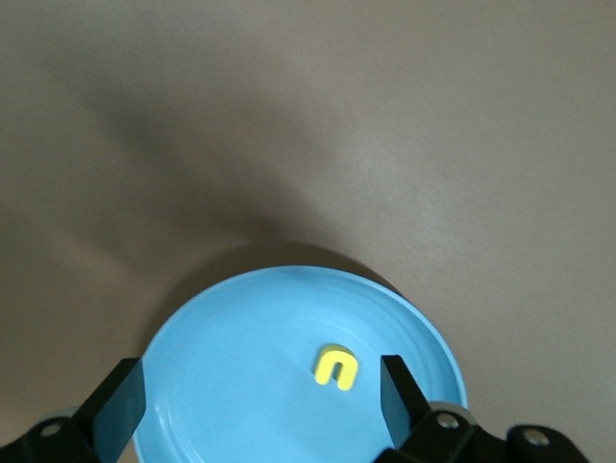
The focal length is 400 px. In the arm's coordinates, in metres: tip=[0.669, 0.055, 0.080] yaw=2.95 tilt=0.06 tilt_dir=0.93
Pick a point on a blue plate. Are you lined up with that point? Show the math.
Blue plate: pixel (235, 395)
Where the gripper would land: (273, 297)
Gap right in the picture ≈ -0.025 m
Gap up in the picture ≈ -0.066 m
Picture right, in the arm's axes = (cos(yaw), sin(yaw)) = (cos(2.95), sin(2.95)) = (-0.982, 0.190)
Picture up, in the arm's axes = (-sin(yaw), cos(yaw)) = (-0.190, -0.982)
Move = gap right × picture right + gap up × picture up = -0.025 × (-0.982, 0.190) + (-0.066) × (-0.190, -0.982) = (0.037, 0.060) m
Target = tip + move = (0.669, 0.055) + (0.037, 0.060) = (0.706, 0.115) m
Distance to move = √(0.037² + 0.060²) = 0.070 m
Lined up (within 0.02 m)? 0.070 ≥ 0.02, so no
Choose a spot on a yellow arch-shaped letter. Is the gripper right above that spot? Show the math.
Yellow arch-shaped letter: pixel (334, 354)
Where the gripper would land: (273, 297)
Gap right in the picture ≈ 0.036 m
Gap up in the picture ≈ -0.037 m
Picture right, in the arm's axes = (cos(yaw), sin(yaw)) = (cos(2.95), sin(2.95)) = (-0.982, 0.190)
Picture up, in the arm's axes = (-sin(yaw), cos(yaw)) = (-0.190, -0.982)
Move = gap right × picture right + gap up × picture up = 0.036 × (-0.982, 0.190) + (-0.037) × (-0.190, -0.982) = (-0.028, 0.043) m
Target = tip + move = (0.669, 0.055) + (-0.028, 0.043) = (0.641, 0.098) m
Distance to move = √((-0.028)² + 0.043²) = 0.051 m
Lined up (within 0.02 m)? 0.051 ≥ 0.02, so no
